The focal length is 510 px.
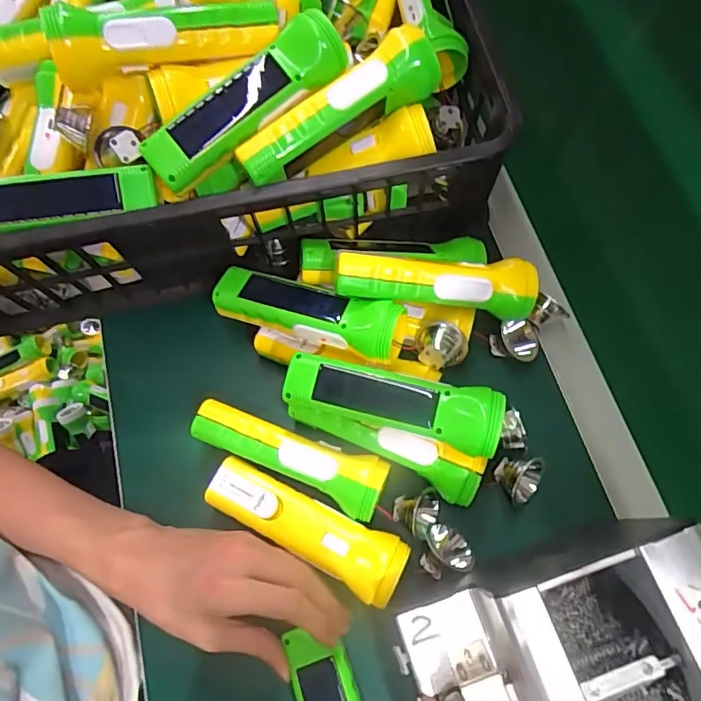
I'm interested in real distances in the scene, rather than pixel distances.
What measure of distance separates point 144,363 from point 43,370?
2.594ft

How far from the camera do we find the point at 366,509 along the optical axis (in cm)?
39.2

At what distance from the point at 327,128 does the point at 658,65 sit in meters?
0.91

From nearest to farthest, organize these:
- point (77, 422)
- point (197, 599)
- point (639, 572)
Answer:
point (639, 572), point (197, 599), point (77, 422)

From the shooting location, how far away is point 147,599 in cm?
36.0

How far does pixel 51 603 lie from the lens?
390 mm

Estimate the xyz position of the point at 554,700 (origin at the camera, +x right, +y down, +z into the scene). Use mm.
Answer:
(103, 176, 254)

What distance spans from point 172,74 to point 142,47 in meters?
0.03

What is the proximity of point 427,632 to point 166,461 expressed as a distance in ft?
0.89

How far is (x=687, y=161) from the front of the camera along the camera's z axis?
1.13 meters

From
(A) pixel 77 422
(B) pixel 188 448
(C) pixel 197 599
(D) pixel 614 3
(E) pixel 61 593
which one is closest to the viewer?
(C) pixel 197 599

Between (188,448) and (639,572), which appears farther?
(188,448)

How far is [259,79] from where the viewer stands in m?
0.39

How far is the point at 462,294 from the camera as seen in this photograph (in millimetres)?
407

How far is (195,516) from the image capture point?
449 mm

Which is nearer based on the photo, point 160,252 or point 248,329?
point 160,252

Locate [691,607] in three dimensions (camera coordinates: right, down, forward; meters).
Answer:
(0.180, 0.136, 0.267)

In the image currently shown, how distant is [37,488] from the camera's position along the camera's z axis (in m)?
0.41

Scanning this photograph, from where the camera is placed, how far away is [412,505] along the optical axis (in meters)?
0.41

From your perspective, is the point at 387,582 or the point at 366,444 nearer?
the point at 387,582

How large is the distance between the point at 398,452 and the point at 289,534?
105mm

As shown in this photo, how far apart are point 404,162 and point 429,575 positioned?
31.7cm

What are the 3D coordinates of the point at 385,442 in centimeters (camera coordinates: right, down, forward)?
(2.8, 7.3, 40.1)
